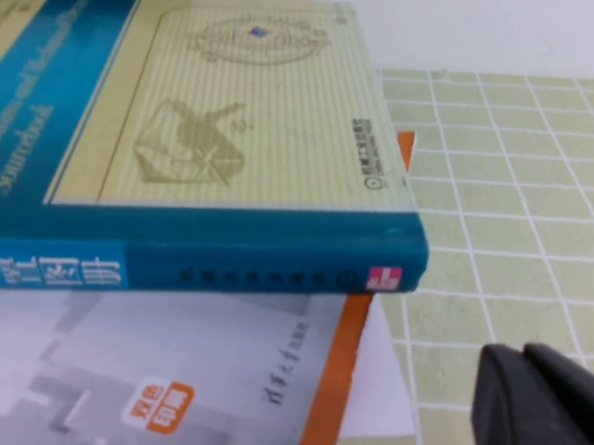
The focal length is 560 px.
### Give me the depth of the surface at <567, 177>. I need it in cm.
Approximately 47.2 centimeters.

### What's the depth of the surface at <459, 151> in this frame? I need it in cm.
Depth: 48.6 centimeters.

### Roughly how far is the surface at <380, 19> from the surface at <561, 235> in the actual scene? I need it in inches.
Around 10.6 inches.

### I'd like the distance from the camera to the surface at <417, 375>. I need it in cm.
Close to 32.8 centimeters.

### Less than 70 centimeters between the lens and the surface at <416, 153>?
yes

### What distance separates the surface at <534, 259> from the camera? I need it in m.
Approximately 0.402 meters.

